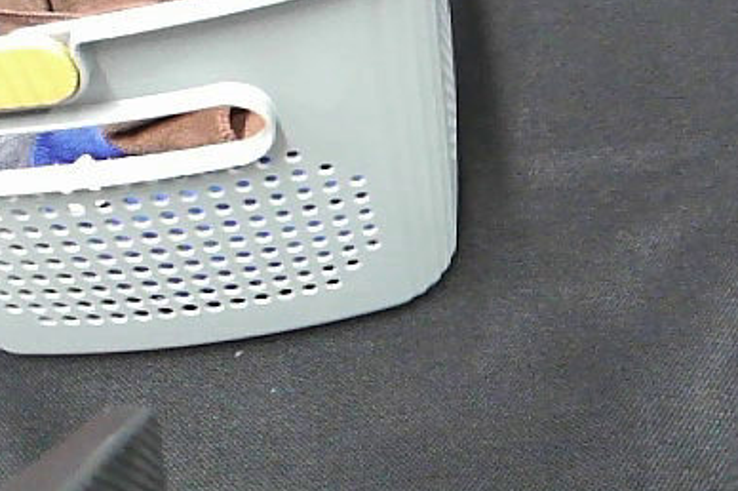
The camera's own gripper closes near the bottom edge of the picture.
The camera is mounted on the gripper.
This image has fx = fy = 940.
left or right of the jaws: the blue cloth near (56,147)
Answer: left
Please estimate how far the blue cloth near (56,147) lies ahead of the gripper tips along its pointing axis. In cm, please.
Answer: 29.3
